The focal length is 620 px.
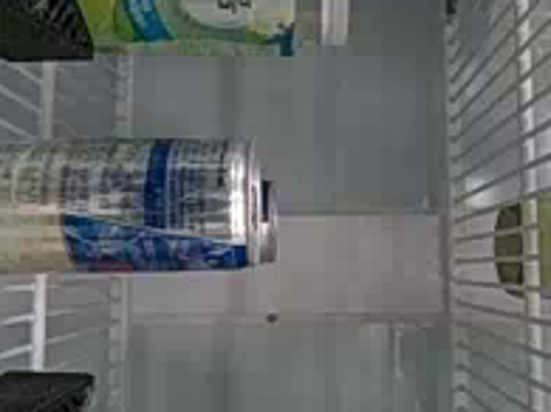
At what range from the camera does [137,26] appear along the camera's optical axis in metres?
0.38

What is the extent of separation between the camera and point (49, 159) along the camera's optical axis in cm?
23.6

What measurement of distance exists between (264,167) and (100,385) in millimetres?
223

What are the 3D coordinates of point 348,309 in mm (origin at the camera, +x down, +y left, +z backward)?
(86, -62, -512)

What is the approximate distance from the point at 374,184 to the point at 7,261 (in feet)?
1.14

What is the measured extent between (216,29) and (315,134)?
0.569ft

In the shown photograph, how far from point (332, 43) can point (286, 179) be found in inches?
6.36

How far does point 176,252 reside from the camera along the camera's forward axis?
232 mm

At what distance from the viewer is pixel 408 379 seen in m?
0.51

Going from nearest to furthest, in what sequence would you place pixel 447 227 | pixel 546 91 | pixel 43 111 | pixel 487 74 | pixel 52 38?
pixel 52 38 < pixel 546 91 < pixel 43 111 < pixel 487 74 < pixel 447 227

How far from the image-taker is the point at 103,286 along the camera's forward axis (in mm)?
504

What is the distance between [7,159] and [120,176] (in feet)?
0.15

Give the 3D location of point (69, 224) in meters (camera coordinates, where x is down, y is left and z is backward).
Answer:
(0.007, 0.075, -0.230)

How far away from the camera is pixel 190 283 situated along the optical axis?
1.709ft

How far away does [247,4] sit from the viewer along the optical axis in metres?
0.37

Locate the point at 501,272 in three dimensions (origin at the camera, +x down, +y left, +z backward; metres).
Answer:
(0.043, -0.147, -0.389)

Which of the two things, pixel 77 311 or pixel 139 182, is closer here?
pixel 139 182

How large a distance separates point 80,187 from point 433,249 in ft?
1.15

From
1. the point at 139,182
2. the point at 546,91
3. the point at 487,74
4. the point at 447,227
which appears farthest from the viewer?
the point at 447,227

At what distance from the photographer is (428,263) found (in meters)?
0.51

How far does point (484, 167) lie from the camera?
17.57 inches

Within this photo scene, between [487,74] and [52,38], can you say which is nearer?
[52,38]
